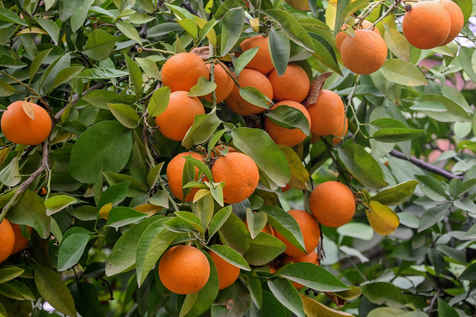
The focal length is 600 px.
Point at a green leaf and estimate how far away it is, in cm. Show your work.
Position in the image: (312, 276)
Edges: (281, 268), (349, 288)
Apparent size = sqrt((349 - 281)^2 + (288 - 268)^2) = 71 px
Real size ≈ 10.3 cm
Distance = focal length * real size / apparent size = 600 * 10.3 / 71 = 87.0 cm
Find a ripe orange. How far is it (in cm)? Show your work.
Position in the image: (183, 269)
Edges: (158, 263), (209, 276)
Apparent size = sqrt((209 - 158)^2 + (276 - 263)^2) = 53 px
Real size ≈ 6.7 cm
Distance = focal length * real size / apparent size = 600 * 6.7 / 53 = 75.8 cm
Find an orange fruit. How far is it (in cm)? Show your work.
Position in the image: (236, 176)
Edges: (228, 153), (243, 199)
Apparent size = sqrt((243 - 228)^2 + (199 - 153)^2) = 48 px
Real size ≈ 6.7 cm
Distance = focal length * real size / apparent size = 600 * 6.7 / 48 = 83.8 cm
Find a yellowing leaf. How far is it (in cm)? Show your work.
Position in the image: (382, 218)
Edges: (369, 205), (393, 230)
Apparent size = sqrt((393 - 369)^2 + (230 - 205)^2) = 35 px
Real size ≈ 6.2 cm
Distance = focal length * real size / apparent size = 600 * 6.2 / 35 = 106.3 cm
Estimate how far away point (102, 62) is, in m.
1.036
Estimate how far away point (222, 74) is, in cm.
91.1
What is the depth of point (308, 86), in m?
1.009
